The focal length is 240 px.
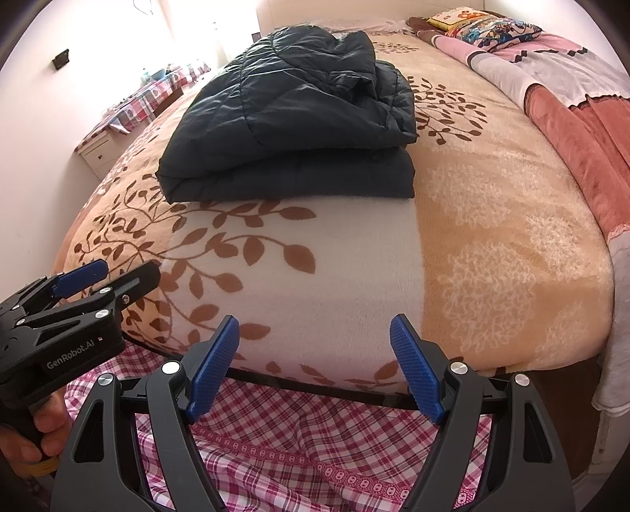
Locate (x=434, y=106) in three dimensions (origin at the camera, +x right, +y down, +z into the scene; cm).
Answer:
(21.8, -26.9, 33.2)

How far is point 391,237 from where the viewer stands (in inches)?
7.89

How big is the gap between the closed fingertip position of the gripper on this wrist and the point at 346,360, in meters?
0.067

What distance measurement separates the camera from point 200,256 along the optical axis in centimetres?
21.8

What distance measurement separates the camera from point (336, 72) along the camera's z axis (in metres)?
0.222

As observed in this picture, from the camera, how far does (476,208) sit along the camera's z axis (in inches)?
7.93

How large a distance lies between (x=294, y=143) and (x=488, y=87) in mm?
665

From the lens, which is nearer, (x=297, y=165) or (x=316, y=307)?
(x=316, y=307)

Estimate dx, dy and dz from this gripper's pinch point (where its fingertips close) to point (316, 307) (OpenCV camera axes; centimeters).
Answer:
(0.2, 0.2, 5.8)

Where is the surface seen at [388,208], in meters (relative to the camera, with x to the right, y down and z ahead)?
(0.070, -0.046, 0.215)

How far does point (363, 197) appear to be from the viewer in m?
0.225

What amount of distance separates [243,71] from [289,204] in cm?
19.9

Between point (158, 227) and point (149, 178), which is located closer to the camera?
point (158, 227)

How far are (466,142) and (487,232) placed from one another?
0.542ft

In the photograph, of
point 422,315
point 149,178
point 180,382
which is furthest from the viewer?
point 149,178

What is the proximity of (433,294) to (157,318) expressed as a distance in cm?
26.3

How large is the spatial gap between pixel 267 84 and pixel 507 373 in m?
0.377

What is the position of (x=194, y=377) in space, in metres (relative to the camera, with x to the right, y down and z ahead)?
(-0.043, 0.044, 0.074)

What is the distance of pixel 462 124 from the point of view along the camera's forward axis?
0.962 ft

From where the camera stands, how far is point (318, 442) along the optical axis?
19.1cm

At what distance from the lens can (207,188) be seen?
0.245m

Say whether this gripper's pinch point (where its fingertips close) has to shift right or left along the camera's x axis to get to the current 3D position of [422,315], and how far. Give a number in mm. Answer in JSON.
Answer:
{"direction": "right", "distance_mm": 83}

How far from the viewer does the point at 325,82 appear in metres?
0.227

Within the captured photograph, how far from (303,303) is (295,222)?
0.248 ft

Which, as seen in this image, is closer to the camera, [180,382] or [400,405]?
[180,382]

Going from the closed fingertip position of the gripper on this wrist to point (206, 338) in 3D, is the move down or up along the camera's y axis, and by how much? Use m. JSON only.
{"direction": "down", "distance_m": 0.037}

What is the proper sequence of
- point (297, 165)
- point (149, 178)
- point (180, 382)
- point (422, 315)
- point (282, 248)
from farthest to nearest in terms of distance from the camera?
point (149, 178)
point (297, 165)
point (282, 248)
point (422, 315)
point (180, 382)
